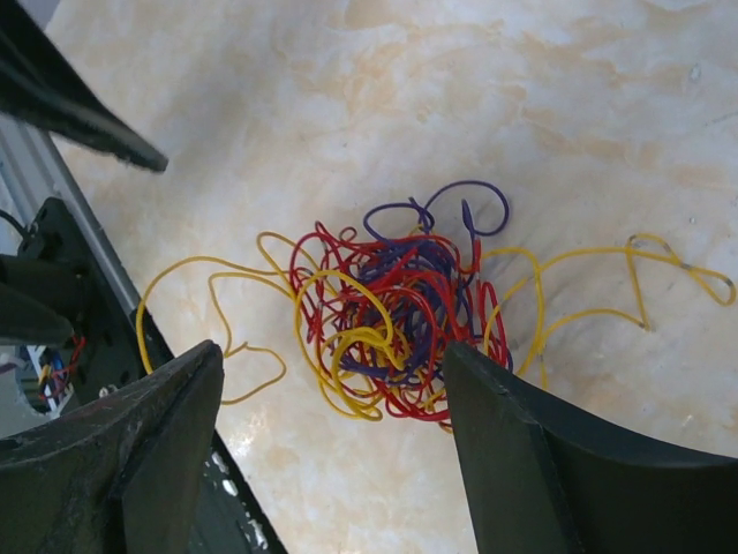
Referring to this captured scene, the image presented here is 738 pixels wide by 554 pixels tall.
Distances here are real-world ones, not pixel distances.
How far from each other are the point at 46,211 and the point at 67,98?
33.2 cm

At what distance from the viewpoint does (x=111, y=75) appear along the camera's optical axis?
400 millimetres

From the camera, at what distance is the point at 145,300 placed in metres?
0.35

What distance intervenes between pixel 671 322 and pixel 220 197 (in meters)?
0.26

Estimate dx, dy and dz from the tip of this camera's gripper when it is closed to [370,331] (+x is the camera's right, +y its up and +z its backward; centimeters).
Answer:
(1.1, 0.1, -4.3)

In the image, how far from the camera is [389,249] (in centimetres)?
21.6

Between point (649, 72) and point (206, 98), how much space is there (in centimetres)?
26.3

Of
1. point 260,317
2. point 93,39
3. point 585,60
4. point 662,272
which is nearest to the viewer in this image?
point 662,272

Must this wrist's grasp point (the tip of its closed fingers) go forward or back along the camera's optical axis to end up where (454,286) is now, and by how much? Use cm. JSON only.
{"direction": "forward", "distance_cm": 6.4}

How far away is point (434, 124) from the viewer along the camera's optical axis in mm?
249

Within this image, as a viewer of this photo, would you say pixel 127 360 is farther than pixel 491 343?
Yes

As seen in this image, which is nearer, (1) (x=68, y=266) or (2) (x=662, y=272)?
(2) (x=662, y=272)

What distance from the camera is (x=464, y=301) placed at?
0.707 ft

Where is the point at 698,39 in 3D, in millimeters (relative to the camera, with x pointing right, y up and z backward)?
(127, 92, -197)

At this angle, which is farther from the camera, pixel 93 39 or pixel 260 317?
pixel 93 39

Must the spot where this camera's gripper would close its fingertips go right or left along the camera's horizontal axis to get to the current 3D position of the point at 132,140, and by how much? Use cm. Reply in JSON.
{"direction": "left", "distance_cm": 6.4}

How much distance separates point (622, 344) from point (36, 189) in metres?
0.48

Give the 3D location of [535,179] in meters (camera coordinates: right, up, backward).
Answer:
(0.073, 0.043, -0.222)

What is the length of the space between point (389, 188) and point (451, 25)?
8.6 centimetres

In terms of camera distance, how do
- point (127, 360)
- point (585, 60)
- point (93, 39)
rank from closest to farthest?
point (585, 60) < point (127, 360) < point (93, 39)

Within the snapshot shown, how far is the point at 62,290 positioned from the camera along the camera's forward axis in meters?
0.35

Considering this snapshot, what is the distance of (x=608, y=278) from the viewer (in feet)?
0.67

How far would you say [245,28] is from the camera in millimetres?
324

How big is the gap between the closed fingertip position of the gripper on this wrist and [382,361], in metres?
0.05

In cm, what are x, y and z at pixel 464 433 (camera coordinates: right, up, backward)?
(2.4, -4.0, -12.7)

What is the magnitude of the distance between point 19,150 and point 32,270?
0.20 m

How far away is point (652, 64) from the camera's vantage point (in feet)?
0.67
